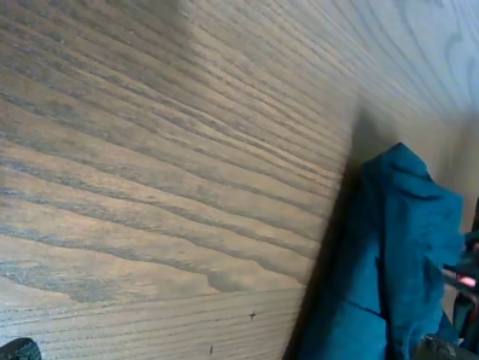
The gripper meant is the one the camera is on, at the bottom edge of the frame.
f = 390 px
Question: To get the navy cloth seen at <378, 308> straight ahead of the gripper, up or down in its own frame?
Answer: It's down in the gripper's frame.

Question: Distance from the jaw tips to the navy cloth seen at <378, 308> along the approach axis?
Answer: Roughly 160 mm ahead of the tips.

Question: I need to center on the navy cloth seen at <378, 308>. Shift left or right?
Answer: I'm going with right.

